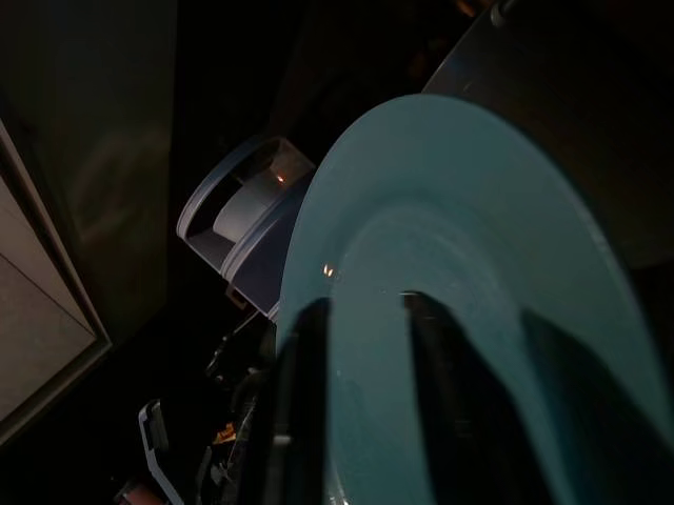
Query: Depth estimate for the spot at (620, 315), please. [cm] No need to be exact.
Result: Approximately 8cm.
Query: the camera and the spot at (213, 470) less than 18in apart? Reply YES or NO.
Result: YES
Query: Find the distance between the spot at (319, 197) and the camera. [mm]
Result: The camera is 214mm from the spot at (319, 197).
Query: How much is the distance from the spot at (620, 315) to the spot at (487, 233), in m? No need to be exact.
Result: Somewhere around 0.04m.
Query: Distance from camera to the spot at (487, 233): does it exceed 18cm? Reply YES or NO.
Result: NO
